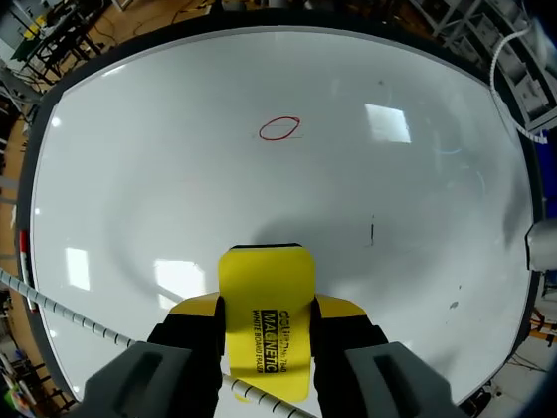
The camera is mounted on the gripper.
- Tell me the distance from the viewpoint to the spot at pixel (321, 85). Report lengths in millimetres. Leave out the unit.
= 171
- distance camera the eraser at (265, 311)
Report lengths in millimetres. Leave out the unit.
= 91
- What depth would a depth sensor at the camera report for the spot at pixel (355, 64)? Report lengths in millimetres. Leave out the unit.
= 176
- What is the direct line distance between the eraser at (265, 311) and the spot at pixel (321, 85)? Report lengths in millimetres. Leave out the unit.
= 189
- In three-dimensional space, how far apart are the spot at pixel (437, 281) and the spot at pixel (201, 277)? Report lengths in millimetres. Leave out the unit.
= 215
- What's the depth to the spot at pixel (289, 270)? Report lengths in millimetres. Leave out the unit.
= 96
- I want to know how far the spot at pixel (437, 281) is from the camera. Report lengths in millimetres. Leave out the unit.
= 152
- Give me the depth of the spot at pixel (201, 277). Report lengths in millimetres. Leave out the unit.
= 149
